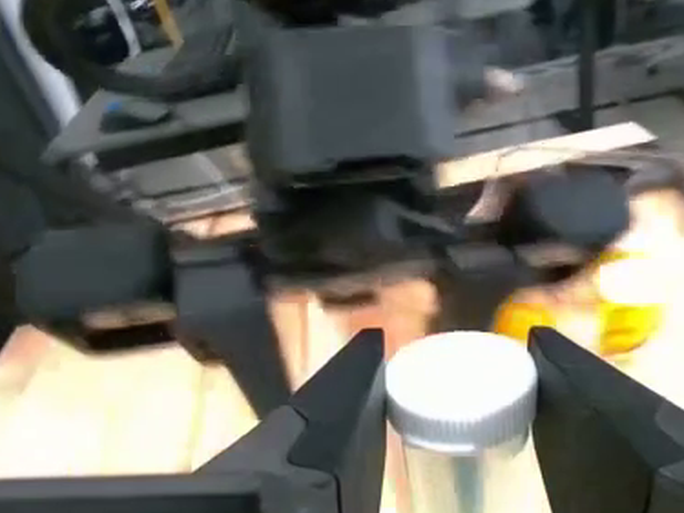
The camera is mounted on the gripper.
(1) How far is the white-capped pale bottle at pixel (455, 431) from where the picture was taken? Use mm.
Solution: Looks like 87 mm.
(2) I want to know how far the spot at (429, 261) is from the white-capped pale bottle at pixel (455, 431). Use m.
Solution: Estimated: 0.115 m.
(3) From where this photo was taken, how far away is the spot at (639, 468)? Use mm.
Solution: 59 mm from the camera.
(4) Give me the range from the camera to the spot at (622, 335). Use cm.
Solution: Approximately 40.7 cm.
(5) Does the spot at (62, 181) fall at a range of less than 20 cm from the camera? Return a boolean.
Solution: False
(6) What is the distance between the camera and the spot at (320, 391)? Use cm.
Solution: Looks like 7.9 cm.
